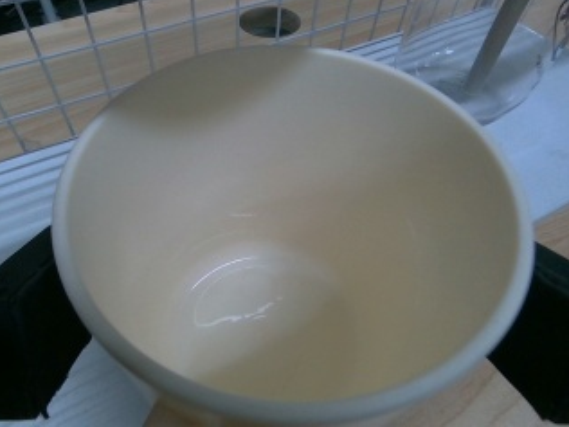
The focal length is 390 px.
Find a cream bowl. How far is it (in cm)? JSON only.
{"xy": [292, 238], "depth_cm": 13.6}
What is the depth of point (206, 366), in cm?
11.2
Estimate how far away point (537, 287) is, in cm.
6.8
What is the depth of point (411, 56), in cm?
21.3
